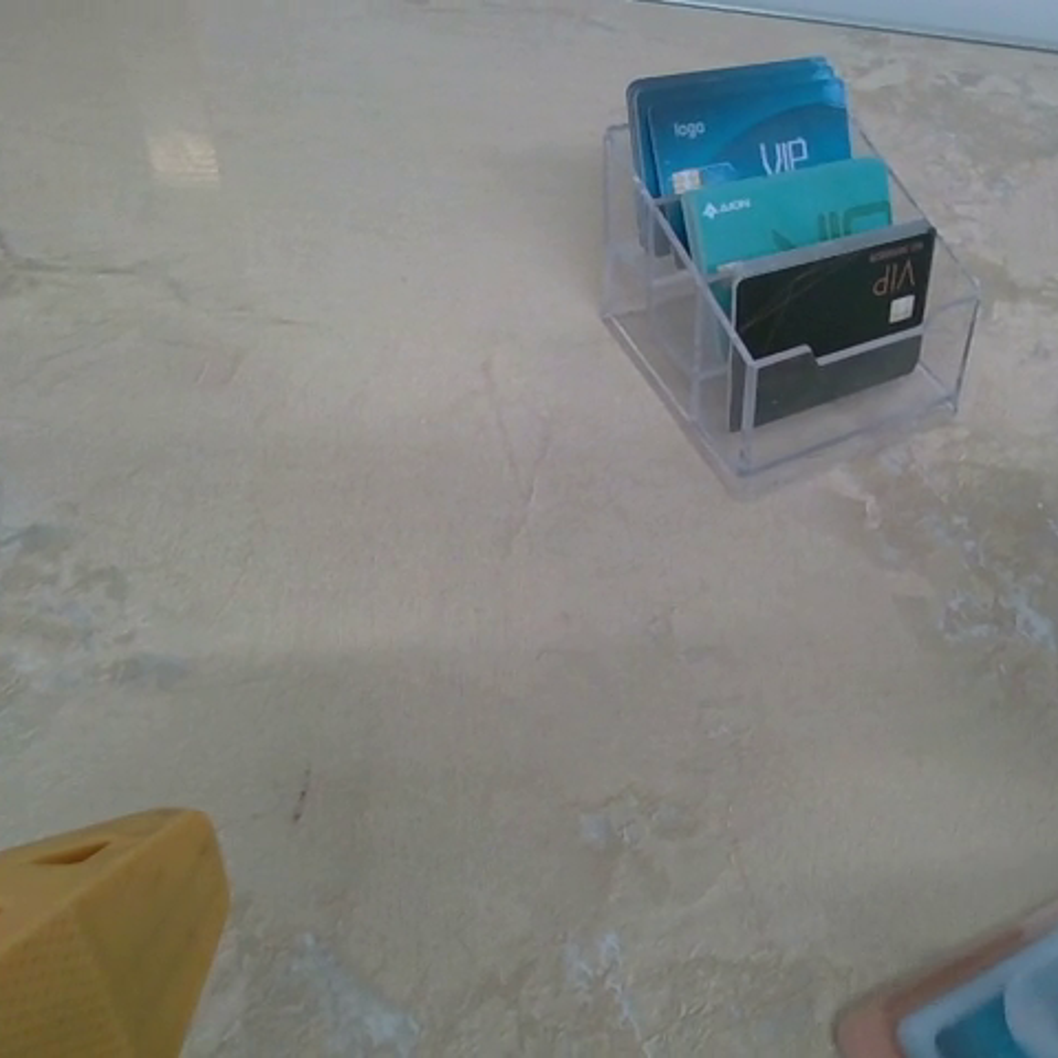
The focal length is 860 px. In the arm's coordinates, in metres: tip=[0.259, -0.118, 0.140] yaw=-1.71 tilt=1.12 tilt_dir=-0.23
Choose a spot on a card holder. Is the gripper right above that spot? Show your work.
Card holder: at (801, 358)
Going straight down, the gripper lands at: (532, 1010)
Error right in the picture ≈ 0.066 m
Error up in the picture ≈ 0.175 m
Picture right, in the arm's axes = (cos(yaw), sin(yaw)) = (cos(-1.71), sin(-1.71)) = (-0.139, -0.990)
Picture up, in the arm's axes = (-sin(yaw), cos(yaw)) = (0.990, -0.139)
Move = error right × picture right + error up × picture up = 0.066 × (-0.139, -0.990) + 0.175 × (0.990, -0.139) = (0.164, -0.090) m
Goal = tip + move = (0.259, -0.118) + (0.164, -0.090) = (0.423, -0.208) m
Distance to move = √(0.164² + (-0.090)²) = 0.187 m
Lined up (within 0.02 m)? 0.187 ≥ 0.02, so no
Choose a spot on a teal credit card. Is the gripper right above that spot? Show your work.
Teal credit card: at (765, 214)
Going straight down, the gripper lands at: (532, 1010)
Error right in the picture ≈ 0.056 m
Error up in the picture ≈ 0.230 m
Picture right, in the arm's axes = (cos(yaw), sin(yaw)) = (cos(-1.71), sin(-1.71)) = (-0.139, -0.990)
Picture up, in the arm's axes = (-sin(yaw), cos(yaw)) = (0.990, -0.139)
Move = error right × picture right + error up × picture up = 0.056 × (-0.139, -0.990) + 0.230 × (0.990, -0.139) = (0.220, -0.087) m
Goal = tip + move = (0.259, -0.118) + (0.220, -0.087) = (0.479, -0.205) m
Distance to move = √(0.220² + (-0.087)²) = 0.237 m
Lined up (within 0.02 m)? 0.237 ≥ 0.02, so no
